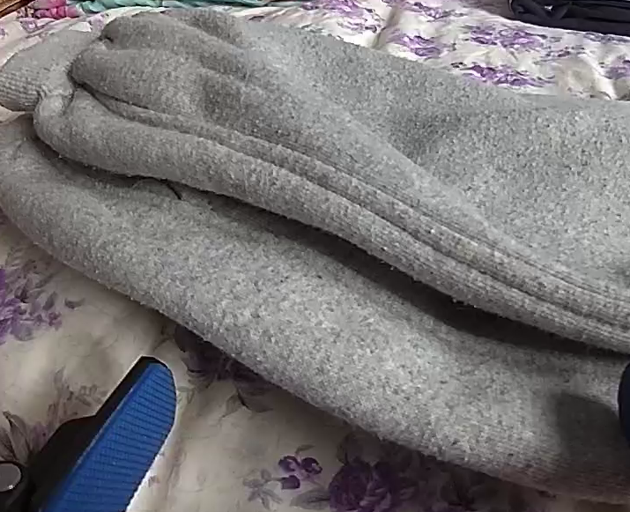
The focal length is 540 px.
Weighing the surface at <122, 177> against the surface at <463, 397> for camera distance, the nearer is the surface at <463, 397>.
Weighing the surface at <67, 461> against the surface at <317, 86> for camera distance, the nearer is the surface at <67, 461>.
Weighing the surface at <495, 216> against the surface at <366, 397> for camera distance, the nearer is the surface at <366, 397>.
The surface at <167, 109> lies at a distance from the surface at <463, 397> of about 0.114 m.
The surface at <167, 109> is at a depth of 0.154 m.
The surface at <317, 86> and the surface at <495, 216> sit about 0.095 m from each other.
